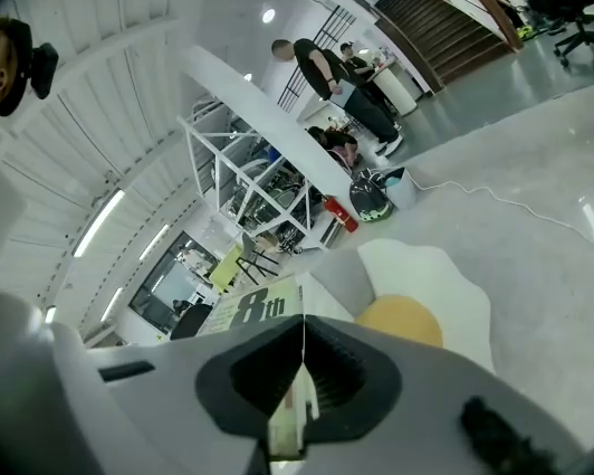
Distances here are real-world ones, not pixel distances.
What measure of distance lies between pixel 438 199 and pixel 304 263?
1.688 m

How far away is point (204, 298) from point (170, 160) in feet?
14.801

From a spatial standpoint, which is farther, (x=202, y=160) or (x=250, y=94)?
(x=202, y=160)

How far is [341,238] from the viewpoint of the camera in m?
1.805

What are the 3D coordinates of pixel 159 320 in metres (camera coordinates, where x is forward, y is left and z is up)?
(4.904, 5.057, -3.034)

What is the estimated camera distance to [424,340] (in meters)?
0.405

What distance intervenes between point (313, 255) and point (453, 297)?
181.1 cm

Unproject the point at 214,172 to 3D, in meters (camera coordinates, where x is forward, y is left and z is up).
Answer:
(2.161, 1.157, 0.902)

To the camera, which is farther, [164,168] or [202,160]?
[164,168]

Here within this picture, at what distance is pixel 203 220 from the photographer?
5.558m

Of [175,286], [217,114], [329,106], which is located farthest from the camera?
[329,106]

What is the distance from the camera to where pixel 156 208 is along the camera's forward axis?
3.765 metres

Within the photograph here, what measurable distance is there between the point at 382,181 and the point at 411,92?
7.929 ft

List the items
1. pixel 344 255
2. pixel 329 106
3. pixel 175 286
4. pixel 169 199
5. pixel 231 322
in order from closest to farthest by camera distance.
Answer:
pixel 231 322 < pixel 344 255 < pixel 169 199 < pixel 175 286 < pixel 329 106

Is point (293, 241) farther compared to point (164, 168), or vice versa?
point (164, 168)

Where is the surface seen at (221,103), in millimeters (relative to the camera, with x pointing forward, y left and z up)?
(1472, 840, 1456)

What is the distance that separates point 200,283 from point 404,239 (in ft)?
21.197

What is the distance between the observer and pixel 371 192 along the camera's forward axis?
128.9 centimetres

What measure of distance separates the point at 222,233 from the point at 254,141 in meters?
4.520

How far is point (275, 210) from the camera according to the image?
6.227 ft

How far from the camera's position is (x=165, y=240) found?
5.136 metres

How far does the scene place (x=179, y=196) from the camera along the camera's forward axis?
421.5 cm

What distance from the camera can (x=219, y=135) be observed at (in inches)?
55.91
